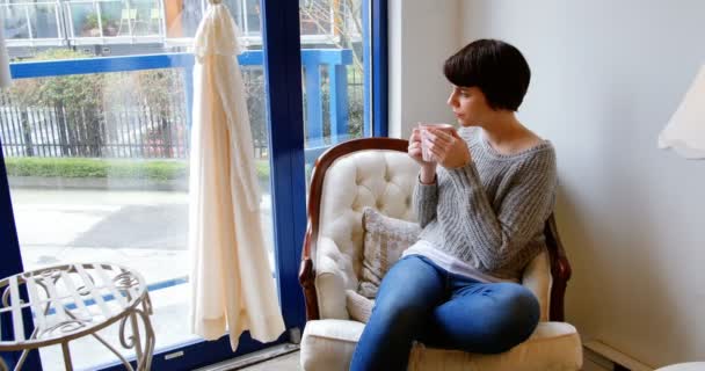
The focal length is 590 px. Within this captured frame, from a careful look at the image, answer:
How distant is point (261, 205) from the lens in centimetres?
207

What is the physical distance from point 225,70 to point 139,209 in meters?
0.62

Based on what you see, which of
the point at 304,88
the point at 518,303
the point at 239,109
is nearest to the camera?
the point at 518,303

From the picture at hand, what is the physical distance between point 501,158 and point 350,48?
35.3 inches

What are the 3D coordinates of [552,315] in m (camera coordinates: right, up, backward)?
(0.56, -0.36, -1.64)

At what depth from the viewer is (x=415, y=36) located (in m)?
2.20

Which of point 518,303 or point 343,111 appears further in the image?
point 343,111

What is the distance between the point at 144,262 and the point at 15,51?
0.79 meters

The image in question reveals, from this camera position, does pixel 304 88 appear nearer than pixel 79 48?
No

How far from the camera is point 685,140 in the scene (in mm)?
1043

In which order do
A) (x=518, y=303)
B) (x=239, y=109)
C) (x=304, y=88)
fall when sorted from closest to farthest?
(x=518, y=303)
(x=239, y=109)
(x=304, y=88)

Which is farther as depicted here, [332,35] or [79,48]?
[332,35]

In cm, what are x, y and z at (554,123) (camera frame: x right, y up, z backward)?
(67, 21, -195)

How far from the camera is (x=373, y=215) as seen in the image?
1.86 m

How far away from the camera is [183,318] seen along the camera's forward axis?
7.11ft

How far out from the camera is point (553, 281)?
1.62 m

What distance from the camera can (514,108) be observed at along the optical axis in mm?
1602

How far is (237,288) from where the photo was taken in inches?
76.7

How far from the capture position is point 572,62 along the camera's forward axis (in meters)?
1.85

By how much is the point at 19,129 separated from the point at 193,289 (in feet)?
2.35

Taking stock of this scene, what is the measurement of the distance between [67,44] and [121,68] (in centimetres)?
17

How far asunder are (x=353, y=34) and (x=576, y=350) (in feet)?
4.51

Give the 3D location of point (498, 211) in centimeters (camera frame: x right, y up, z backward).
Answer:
(39, -7, -157)
